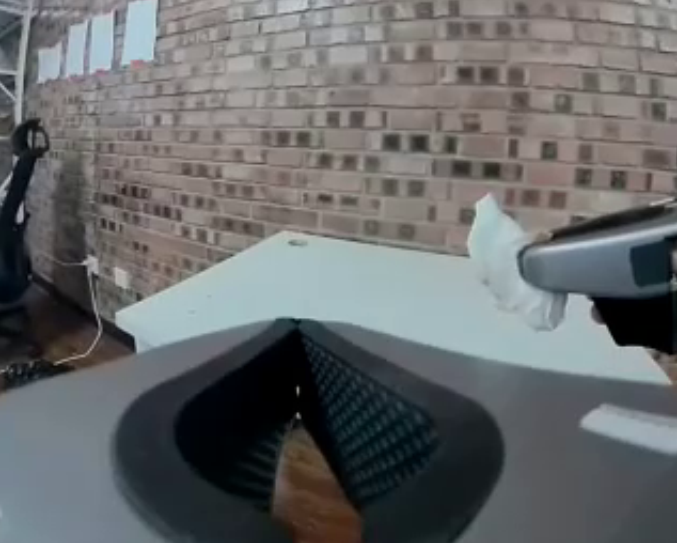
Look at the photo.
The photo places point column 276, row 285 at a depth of 641 millimeters.
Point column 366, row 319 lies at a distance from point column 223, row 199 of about 715 millimeters.
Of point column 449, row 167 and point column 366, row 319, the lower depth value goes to point column 366, row 319.
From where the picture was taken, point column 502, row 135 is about 732 millimeters away.
